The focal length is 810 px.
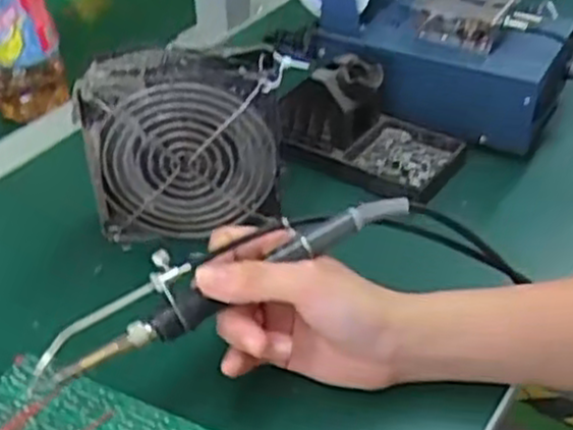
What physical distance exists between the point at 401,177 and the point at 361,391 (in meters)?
0.200

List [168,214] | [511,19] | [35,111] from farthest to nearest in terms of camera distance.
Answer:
[35,111]
[511,19]
[168,214]

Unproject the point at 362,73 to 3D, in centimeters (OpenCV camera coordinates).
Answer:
(5.5, -10.2, 58.5)

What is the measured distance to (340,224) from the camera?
0.427 m

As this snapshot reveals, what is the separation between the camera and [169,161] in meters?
0.509

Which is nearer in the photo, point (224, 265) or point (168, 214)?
point (224, 265)

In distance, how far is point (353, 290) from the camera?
0.417 metres

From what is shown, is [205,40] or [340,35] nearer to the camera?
[340,35]

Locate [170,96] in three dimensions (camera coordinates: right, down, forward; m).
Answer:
(-0.069, -0.070, 0.480)

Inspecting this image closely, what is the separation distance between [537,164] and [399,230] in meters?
0.209

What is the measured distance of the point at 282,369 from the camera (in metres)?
0.444

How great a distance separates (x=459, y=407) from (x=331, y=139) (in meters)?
0.234

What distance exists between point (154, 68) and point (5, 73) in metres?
0.237

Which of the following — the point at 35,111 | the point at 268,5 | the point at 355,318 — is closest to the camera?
the point at 355,318

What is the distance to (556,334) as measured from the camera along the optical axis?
0.417m

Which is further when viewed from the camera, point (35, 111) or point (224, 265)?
point (35, 111)

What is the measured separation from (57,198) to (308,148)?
18.7 cm

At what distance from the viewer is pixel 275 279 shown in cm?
40.3

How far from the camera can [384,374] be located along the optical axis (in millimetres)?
427

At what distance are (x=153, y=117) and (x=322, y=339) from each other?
0.172m

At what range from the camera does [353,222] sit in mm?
429

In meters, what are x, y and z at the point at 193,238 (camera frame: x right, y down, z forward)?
(-0.062, 0.016, 0.546)

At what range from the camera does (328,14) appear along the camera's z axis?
64.2 cm
